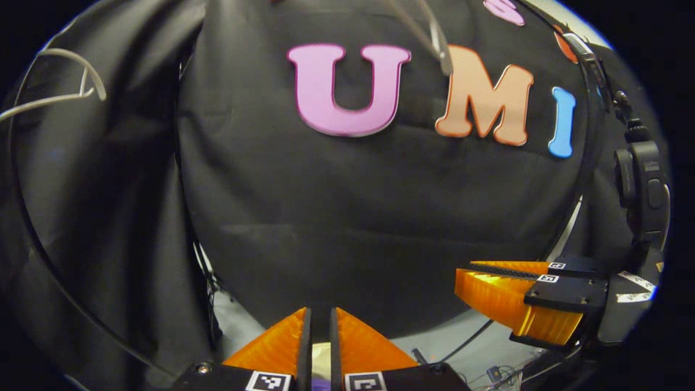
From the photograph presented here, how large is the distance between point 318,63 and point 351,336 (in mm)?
599

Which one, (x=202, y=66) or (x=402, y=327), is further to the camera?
(x=402, y=327)

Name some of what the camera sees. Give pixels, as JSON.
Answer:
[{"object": "cream laundry hamper", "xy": [320, 358]}, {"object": "black hoop", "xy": [44, 248]}]

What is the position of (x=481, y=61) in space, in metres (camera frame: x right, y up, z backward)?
(0.355, 0.397, -0.434)

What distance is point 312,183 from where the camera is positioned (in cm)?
58.6

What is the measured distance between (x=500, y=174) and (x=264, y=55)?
734 millimetres

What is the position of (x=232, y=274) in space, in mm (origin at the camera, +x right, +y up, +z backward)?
(-387, -303, -682)

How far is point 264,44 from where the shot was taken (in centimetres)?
46.2

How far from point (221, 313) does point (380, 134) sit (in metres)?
1.04

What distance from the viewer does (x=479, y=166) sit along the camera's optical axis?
56.7 centimetres

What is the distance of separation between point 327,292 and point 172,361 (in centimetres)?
64.8

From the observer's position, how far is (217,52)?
0.46m

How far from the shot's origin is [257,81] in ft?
1.65

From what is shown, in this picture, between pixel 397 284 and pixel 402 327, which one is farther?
pixel 402 327

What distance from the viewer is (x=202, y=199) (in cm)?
58.5

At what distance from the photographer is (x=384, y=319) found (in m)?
0.78

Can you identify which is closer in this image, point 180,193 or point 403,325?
point 180,193

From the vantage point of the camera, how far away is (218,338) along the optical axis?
693mm
